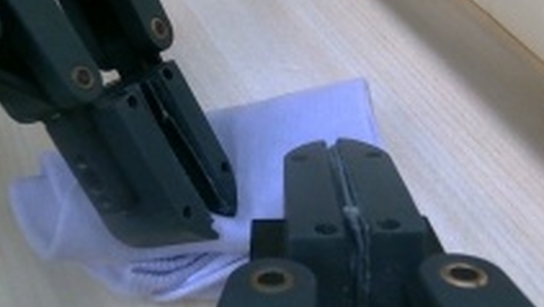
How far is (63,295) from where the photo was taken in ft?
0.536

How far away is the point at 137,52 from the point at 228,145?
34 mm

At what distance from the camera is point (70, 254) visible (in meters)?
0.150

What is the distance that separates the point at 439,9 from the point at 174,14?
0.101 metres

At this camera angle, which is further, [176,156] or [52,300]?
[52,300]

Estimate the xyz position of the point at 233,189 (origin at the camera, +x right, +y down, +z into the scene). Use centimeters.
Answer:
(-1.0, 0.9, 14.1)

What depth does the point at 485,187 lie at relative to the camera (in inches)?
6.40

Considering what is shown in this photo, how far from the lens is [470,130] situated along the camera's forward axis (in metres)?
0.173

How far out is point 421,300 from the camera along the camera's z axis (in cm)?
6.4

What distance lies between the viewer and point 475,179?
16.4cm

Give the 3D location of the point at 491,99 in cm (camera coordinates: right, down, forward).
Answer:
(7.0, -1.7, 17.8)

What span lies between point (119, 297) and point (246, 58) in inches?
3.67

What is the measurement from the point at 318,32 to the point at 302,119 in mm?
68

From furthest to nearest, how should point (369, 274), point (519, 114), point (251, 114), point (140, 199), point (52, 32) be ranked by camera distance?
1. point (519, 114)
2. point (251, 114)
3. point (140, 199)
4. point (52, 32)
5. point (369, 274)

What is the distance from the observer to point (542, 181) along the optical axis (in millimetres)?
160

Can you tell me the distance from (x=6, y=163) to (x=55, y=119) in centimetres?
8.4

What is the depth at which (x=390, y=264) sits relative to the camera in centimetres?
6.8

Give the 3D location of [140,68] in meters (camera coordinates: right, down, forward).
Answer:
(-0.031, -0.020, 0.133)

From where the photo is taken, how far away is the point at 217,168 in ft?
0.461

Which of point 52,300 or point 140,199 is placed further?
point 52,300

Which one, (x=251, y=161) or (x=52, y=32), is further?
(x=251, y=161)

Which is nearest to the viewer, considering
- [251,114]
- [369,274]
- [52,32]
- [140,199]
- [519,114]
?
[369,274]

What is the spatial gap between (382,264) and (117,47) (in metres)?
0.089
